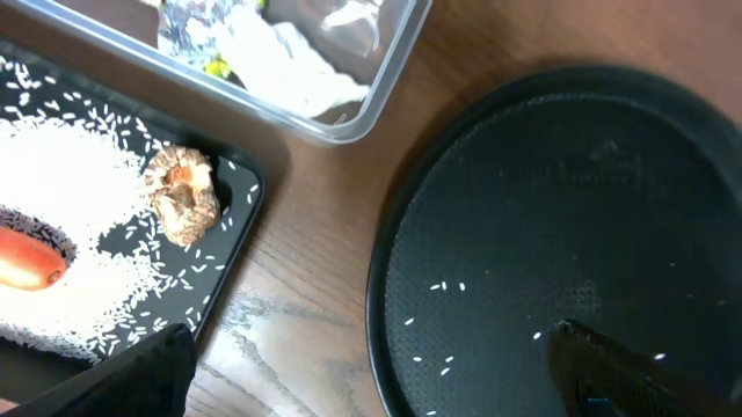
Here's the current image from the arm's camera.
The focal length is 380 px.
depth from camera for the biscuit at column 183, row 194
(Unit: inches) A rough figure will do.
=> Around 10 inches.
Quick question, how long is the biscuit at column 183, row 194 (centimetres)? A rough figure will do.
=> About 7 centimetres, I think.
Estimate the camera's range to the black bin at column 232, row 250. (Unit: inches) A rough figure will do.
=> 10 inches from the camera.
